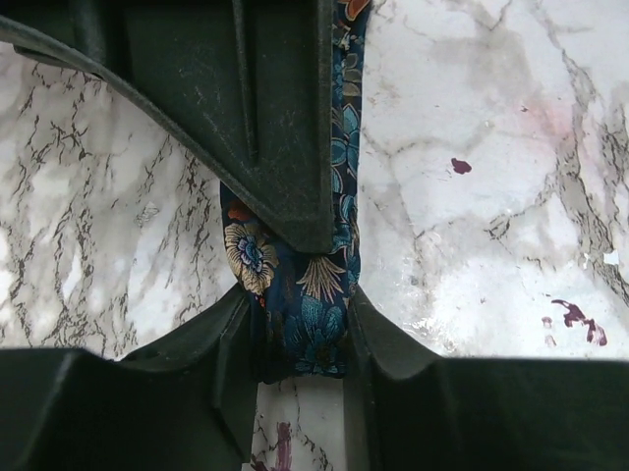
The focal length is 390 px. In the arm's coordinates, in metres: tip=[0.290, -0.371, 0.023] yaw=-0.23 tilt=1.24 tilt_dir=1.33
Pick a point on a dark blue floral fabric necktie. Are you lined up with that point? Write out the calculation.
Dark blue floral fabric necktie: pixel (300, 293)
Where the gripper would land if lowered straight down: (300, 288)
Gap right in the image: about 0.001 m
Gap up in the image: about -0.009 m
Image right, in the arm's axes = (cos(yaw), sin(yaw)) = (cos(-0.23), sin(-0.23)) = (0.974, -0.228)
Image up, in the arm's axes = (-sin(yaw), cos(yaw)) = (0.228, 0.974)
Move = gap right * image right + gap up * image up = 0.001 * (0.974, -0.228) + (-0.009) * (0.228, 0.974) = (-0.001, -0.009) m
New position = tip + move = (0.290, -0.371) + (-0.001, -0.009) = (0.289, -0.380) m
Length of the move = sqrt((-0.001)^2 + (-0.009)^2) = 0.009 m
Lined up (within 0.02 m)? 0.009 < 0.02, so yes
